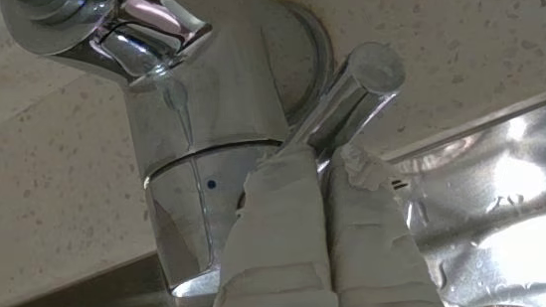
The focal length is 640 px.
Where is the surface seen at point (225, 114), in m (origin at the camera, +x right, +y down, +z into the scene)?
(-0.013, -0.010, 0.176)

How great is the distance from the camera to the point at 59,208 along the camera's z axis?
1.000ft

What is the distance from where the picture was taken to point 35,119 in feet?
1.05

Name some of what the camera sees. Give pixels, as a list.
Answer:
- thin side lever (347, 102)

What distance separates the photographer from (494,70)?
0.748 ft

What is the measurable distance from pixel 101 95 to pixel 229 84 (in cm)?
14.3

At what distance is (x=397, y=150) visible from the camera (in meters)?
0.24

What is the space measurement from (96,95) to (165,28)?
0.466 ft

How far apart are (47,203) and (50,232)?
0.01m

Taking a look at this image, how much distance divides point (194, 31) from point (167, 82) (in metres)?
0.02

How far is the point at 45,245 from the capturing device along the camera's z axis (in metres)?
0.30

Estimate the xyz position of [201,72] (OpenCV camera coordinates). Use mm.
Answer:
(-20, -22, 179)

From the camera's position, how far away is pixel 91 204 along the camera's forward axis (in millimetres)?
297

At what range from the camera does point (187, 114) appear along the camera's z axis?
0.580 feet

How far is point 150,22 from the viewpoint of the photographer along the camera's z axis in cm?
17.1
